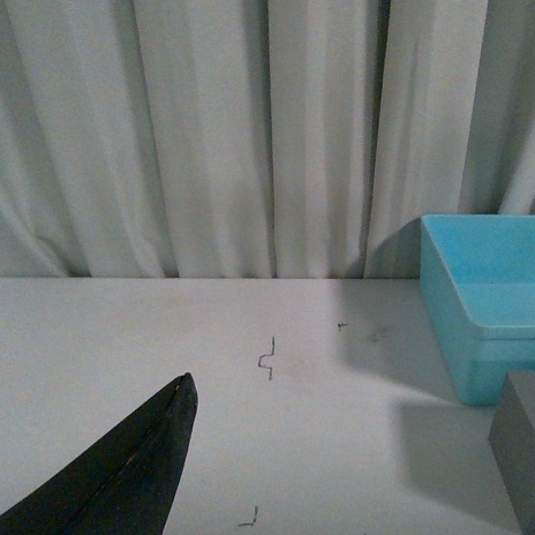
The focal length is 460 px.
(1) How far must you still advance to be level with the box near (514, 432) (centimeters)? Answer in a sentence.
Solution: To be level with the box near (514, 432), the gripper must still advance 16.7 cm.
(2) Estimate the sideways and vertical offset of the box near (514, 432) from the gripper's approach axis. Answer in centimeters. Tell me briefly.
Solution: You'd move 13.1 cm to the right and 20.3 cm down.
